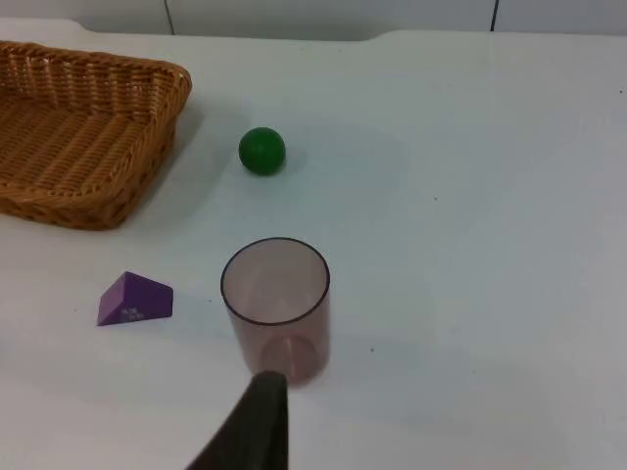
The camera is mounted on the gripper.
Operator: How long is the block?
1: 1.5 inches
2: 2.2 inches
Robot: 2: 2.2 inches
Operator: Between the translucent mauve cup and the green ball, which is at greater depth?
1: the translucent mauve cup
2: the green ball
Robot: 2: the green ball
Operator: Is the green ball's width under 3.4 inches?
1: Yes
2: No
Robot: 1: Yes
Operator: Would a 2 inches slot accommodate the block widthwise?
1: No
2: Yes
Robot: 2: Yes
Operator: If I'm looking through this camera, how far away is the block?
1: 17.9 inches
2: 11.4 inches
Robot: 1: 17.9 inches
